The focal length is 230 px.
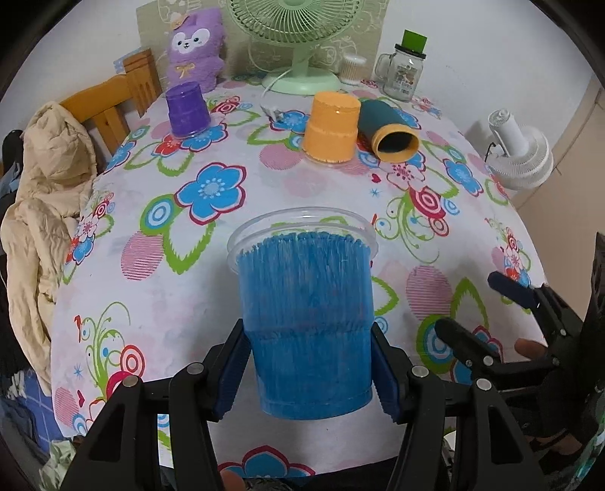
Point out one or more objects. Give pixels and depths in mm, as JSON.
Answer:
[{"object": "flowery table", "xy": [211, 226], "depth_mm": 217}, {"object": "blue cup", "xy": [306, 321], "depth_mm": 82}, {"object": "desk", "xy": [189, 295], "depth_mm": 185}]

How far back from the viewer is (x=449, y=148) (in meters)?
0.333

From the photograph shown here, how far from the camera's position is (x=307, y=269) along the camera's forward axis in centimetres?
8.5

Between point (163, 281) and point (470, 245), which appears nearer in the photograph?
point (163, 281)

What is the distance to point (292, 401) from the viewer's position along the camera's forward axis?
79mm

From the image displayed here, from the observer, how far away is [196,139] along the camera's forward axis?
0.937ft

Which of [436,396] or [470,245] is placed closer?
[436,396]

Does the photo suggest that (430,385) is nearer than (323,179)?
Yes

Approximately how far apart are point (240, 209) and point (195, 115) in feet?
0.621

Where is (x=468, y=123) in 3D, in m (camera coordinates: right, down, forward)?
(0.603, -0.514, 0.578)

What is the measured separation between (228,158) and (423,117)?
418 millimetres

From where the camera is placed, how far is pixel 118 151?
0.912 ft

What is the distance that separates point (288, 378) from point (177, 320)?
139mm

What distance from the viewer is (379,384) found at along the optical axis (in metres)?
0.085

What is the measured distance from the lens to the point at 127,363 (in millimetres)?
149

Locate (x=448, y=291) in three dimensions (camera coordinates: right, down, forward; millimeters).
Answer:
(147, 29, 203)

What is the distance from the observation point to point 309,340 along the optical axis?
81 millimetres
